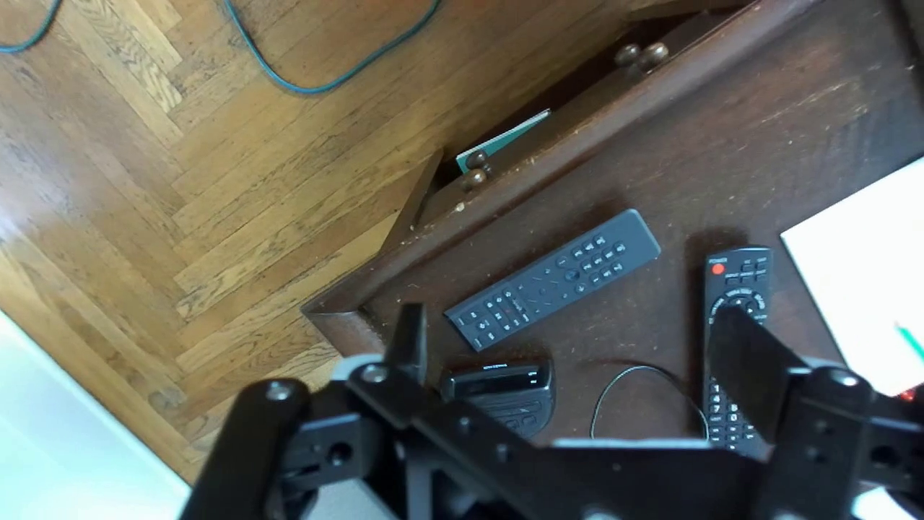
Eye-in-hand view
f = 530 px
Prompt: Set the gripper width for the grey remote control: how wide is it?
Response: 4.5 cm

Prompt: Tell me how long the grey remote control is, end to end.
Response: 17.1 cm

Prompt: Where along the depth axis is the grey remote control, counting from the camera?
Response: 41.3 cm

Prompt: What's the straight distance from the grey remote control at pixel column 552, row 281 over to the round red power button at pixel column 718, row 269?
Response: 12.4 cm

